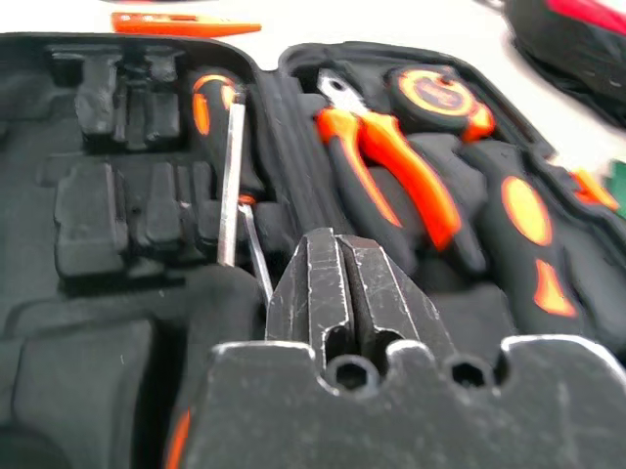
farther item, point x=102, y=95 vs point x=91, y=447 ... point x=102, y=95
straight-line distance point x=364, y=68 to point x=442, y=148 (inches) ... 3.1
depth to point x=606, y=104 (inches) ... 11.8
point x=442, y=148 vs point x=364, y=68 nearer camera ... point x=442, y=148
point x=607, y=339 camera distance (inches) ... 6.0
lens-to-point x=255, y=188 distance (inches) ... 6.3
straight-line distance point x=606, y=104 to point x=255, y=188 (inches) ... 11.8
